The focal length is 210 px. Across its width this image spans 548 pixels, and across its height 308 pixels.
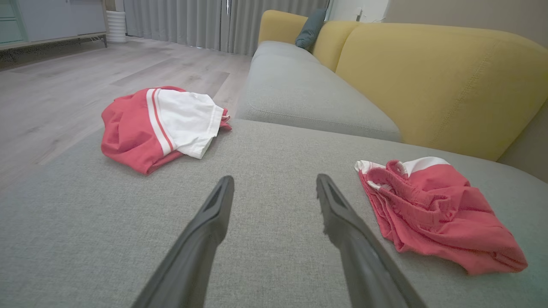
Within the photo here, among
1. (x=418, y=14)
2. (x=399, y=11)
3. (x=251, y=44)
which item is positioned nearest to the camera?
(x=418, y=14)

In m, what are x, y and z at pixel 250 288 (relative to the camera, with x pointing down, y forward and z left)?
(0.107, 0.178, 0.020)

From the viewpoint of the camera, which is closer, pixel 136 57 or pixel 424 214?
pixel 424 214

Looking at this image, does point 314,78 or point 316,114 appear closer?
point 316,114

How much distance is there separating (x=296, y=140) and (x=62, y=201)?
34.2cm

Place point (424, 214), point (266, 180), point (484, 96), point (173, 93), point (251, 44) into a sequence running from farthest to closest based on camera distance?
point (251, 44), point (484, 96), point (173, 93), point (266, 180), point (424, 214)

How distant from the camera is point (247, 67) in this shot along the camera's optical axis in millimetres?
2645

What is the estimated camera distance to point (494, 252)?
8.40 inches

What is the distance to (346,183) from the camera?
30.3 centimetres

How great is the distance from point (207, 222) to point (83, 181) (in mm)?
263

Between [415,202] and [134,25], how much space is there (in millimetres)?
4363

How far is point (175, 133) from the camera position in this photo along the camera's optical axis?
30.7 cm

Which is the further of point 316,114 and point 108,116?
point 316,114

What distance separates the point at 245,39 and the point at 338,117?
3329 mm

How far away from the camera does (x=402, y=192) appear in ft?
0.824

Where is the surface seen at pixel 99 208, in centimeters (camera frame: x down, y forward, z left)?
(4.8, 21.3, 18.2)

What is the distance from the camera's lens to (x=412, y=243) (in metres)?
0.213

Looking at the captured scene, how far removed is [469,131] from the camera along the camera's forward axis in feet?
1.979

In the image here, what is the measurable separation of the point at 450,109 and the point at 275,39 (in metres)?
2.408

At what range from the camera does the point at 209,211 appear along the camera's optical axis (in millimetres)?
81

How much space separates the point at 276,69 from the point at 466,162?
0.850 metres

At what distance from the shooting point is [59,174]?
25.1cm

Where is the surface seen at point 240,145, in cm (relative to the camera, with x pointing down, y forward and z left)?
(-3.1, 35.0, 5.6)
